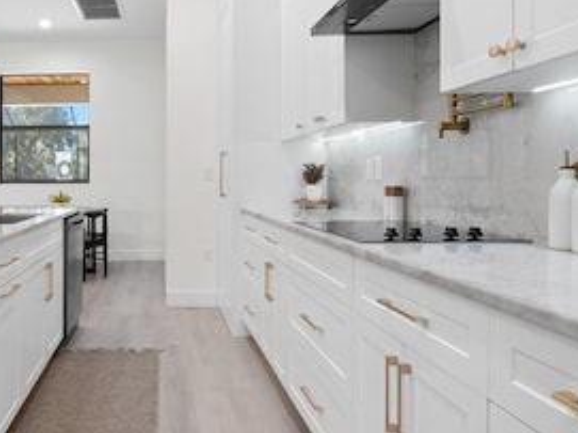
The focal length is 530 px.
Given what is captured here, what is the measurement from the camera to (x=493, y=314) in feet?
3.63

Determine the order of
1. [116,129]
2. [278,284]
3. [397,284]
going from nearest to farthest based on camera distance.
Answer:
1. [397,284]
2. [278,284]
3. [116,129]

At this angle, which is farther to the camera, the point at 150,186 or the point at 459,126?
the point at 150,186

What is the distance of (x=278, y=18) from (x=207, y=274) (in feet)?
7.27

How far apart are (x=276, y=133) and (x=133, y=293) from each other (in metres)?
2.29

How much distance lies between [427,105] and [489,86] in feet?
2.54

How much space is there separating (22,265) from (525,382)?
1902mm

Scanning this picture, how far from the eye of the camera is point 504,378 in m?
1.08

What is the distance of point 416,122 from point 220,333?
2030 millimetres

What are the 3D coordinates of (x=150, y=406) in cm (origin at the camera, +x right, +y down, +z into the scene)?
(-68, 91, 253)

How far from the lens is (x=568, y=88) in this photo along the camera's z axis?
1.80 meters

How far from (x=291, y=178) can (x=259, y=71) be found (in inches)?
30.9

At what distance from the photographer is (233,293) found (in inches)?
152

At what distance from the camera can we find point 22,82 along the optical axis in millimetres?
6617

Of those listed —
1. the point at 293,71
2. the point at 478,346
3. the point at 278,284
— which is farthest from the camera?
the point at 293,71

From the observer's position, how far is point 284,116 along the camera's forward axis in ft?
12.0

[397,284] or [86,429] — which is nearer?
[397,284]

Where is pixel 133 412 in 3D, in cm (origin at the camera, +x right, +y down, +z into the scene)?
(-74, 91, 244)

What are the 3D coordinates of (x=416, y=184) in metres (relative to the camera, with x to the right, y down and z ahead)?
(0.54, -0.16, 2.68)

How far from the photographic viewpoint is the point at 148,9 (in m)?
5.71

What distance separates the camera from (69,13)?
562cm

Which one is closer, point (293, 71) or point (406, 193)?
point (406, 193)

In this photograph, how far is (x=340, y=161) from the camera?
11.8 ft
